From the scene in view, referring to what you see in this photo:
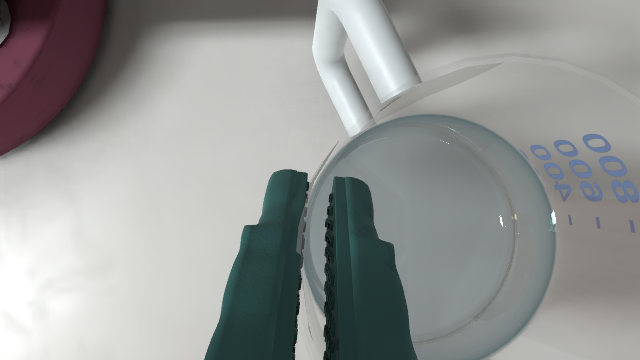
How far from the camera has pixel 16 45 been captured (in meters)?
0.203

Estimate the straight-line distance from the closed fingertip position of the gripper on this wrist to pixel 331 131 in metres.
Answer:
0.091

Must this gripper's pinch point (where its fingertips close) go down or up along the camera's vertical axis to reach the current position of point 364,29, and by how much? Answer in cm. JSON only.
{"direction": "up", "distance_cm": 4.4}

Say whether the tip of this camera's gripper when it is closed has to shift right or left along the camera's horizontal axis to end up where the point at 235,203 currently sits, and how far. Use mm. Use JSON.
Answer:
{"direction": "left", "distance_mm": 38}

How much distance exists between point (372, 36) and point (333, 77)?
0.257ft

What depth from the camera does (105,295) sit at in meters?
0.248

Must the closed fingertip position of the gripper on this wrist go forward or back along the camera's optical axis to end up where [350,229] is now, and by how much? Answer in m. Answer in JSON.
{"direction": "back", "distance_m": 0.035}

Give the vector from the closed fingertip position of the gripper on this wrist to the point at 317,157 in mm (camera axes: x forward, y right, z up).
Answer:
(86, 0, 16)

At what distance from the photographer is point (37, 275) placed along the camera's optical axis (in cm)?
24.7

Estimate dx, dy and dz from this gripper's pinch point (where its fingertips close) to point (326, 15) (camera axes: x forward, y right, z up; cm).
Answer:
(-1.0, 0.3, 5.3)

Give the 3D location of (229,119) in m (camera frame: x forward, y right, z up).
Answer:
(0.252, -0.042, 0.028)

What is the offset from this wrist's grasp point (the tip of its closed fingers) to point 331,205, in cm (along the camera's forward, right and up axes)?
(-1.0, 0.4, -0.2)

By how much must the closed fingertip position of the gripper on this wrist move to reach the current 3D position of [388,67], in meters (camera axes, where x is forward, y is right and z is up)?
(-0.031, 0.018, 0.034)

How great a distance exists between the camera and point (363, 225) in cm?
13.6

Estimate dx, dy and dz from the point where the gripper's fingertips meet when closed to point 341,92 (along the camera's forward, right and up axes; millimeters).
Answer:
(47, 9, 40)

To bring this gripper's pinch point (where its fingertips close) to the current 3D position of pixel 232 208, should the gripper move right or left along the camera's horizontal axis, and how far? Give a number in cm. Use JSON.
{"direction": "left", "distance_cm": 4.0}

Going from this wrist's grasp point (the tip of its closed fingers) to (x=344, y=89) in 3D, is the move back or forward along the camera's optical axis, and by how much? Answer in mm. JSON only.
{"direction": "forward", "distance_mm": 47}

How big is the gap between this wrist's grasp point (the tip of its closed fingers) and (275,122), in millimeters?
93
